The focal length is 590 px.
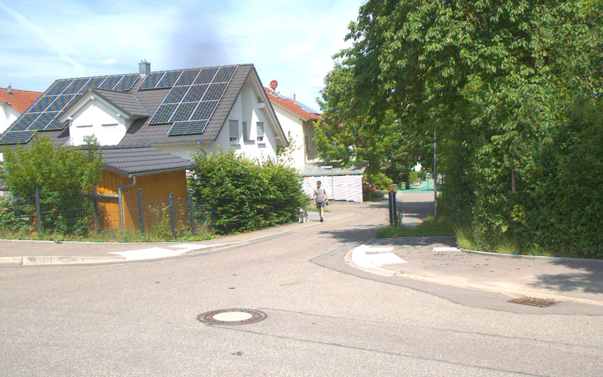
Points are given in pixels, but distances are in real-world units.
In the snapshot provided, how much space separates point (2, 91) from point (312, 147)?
105ft

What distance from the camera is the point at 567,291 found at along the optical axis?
7.59 m

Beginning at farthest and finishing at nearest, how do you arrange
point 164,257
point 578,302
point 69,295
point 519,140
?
point 164,257, point 519,140, point 69,295, point 578,302

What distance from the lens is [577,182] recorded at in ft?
31.7

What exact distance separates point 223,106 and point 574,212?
21671 mm

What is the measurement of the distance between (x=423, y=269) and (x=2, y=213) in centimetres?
946

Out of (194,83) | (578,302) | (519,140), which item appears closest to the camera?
(578,302)

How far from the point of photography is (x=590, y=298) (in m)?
7.21

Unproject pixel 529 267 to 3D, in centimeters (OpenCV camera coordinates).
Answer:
(354, 117, 917)

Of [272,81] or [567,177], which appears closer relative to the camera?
[567,177]

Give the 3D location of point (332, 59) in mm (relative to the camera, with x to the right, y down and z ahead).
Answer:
(911, -3549, 17134)

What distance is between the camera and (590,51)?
452 inches

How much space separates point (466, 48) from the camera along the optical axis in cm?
1106

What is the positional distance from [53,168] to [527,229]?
9.84m

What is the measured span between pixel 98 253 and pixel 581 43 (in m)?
10.2

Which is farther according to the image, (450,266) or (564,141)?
(564,141)

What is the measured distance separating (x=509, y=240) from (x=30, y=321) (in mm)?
8206

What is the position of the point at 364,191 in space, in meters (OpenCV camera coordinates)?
(6.26, 0.28, 58.81)

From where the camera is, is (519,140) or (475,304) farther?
(519,140)

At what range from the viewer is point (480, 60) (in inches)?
455

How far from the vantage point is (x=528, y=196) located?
34.9 feet

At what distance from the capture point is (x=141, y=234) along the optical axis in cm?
1439

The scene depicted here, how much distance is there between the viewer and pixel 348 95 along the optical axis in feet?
56.1
